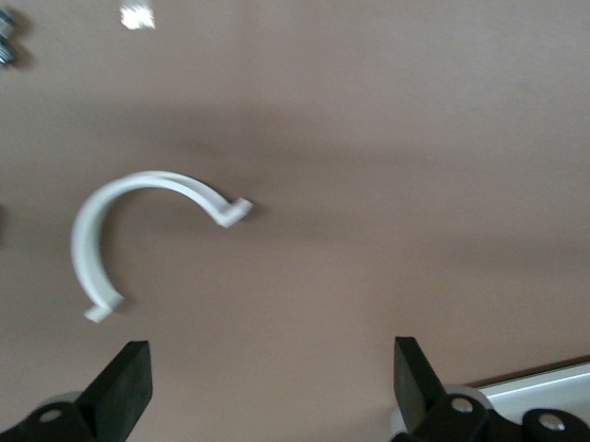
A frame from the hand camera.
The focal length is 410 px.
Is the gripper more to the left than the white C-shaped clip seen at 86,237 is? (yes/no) No.
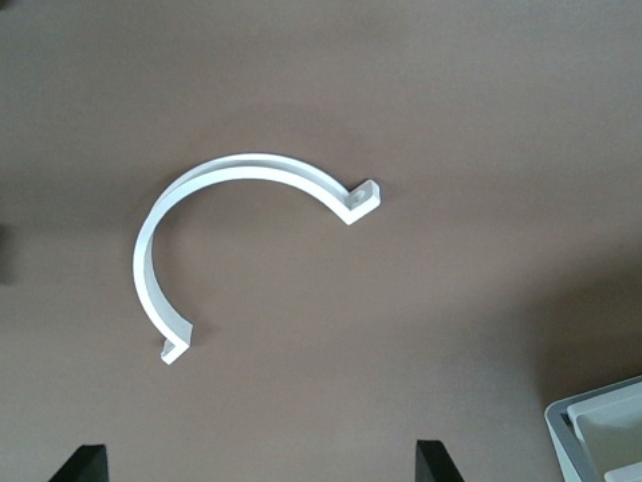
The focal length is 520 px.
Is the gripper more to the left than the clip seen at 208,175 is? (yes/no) No.
